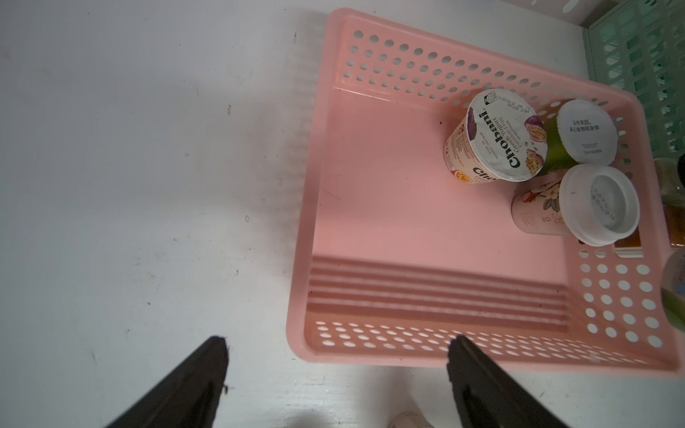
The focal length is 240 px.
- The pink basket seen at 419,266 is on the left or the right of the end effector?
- right
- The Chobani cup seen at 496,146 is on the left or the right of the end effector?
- right
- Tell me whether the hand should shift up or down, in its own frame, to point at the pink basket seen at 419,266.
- down
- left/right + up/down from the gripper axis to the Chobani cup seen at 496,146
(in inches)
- right by 6.1 inches; up by 1.3 inches
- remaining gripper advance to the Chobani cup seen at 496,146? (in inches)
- 6.8 inches
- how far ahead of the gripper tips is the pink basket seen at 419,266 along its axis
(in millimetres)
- 141 millimetres
